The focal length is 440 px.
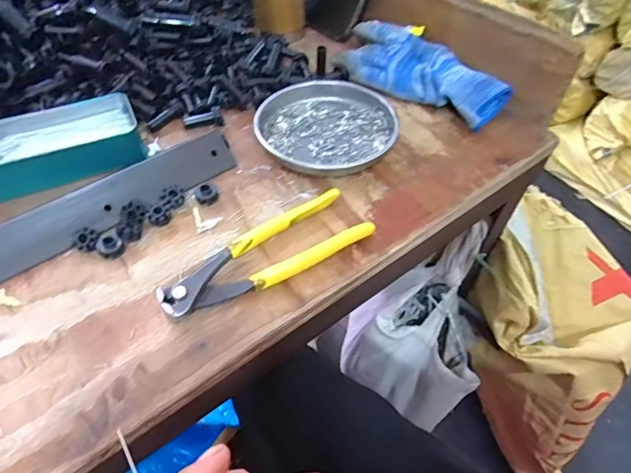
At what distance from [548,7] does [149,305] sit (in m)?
1.371

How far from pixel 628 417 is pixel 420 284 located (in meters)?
0.907

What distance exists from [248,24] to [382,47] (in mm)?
182

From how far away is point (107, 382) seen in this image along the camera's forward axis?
26.9 cm

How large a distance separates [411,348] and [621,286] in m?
0.284

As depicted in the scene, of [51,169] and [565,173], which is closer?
[51,169]

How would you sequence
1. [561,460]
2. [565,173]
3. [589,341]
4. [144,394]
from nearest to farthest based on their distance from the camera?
[144,394], [589,341], [561,460], [565,173]

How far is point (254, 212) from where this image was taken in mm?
368

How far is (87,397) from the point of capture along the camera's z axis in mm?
263

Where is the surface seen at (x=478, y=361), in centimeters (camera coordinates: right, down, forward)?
(23.4, 18.2, 65.5)

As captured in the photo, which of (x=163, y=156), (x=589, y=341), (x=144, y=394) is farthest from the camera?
(x=589, y=341)

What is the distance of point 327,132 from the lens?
43.6 centimetres

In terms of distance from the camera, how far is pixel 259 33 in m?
0.544

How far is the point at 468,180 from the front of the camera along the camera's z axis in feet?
1.316

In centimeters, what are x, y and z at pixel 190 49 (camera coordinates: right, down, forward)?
(-14.1, -20.9, 49.7)

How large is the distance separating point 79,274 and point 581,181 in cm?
168.1

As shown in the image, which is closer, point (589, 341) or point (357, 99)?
point (357, 99)

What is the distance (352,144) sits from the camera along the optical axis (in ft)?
1.396

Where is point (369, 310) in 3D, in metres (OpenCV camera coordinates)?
(0.079, 0.113, 0.676)

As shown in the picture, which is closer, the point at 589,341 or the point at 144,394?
the point at 144,394

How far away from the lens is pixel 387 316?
24.62 inches

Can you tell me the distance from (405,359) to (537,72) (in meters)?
0.387

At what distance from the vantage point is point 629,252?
1.547 m
